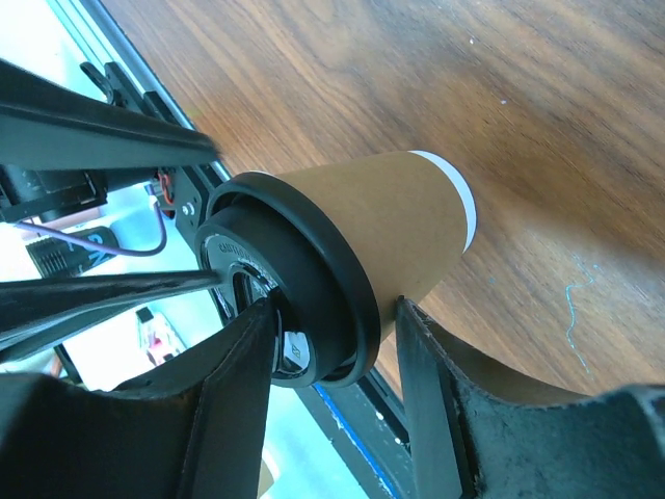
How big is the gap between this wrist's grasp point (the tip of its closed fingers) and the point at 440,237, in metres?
0.05

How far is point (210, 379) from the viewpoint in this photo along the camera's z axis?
77mm

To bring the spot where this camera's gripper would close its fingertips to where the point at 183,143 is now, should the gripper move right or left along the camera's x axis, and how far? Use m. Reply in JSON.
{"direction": "left", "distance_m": 0.047}

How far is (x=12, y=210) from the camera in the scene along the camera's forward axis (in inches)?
13.03

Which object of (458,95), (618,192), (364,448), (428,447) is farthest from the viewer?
(364,448)

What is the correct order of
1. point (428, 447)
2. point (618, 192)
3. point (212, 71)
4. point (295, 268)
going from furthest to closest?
point (212, 71)
point (618, 192)
point (295, 268)
point (428, 447)

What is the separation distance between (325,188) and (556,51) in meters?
0.09

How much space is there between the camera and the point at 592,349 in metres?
0.18

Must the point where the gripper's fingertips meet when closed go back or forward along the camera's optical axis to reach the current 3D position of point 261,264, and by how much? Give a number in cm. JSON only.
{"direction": "back", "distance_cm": 2.3}

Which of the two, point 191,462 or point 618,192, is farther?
point 618,192

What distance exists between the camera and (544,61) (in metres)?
0.14

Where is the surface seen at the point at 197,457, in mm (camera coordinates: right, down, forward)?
(-23, 33, 66)

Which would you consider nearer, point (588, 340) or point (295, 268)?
point (295, 268)

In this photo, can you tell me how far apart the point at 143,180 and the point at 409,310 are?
1.287 feet

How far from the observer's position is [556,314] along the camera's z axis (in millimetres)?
182

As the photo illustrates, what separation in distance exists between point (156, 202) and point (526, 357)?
0.45m

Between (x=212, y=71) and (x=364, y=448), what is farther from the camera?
(x=364, y=448)

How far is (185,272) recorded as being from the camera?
12.5 centimetres

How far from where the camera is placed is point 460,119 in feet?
0.58

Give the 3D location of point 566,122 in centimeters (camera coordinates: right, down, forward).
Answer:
(8.3, -4.9, 14.8)

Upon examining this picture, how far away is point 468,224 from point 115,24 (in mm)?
416

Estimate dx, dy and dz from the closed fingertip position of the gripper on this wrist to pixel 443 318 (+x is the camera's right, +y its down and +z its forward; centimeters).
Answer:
(6.0, 1.8, 8.5)

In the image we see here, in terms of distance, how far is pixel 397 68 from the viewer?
0.19 meters

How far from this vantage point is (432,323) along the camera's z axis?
11.7cm

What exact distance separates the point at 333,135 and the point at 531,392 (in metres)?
0.20

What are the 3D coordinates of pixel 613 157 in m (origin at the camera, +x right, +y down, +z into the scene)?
(0.096, -0.034, 0.141)

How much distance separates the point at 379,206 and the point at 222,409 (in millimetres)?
91
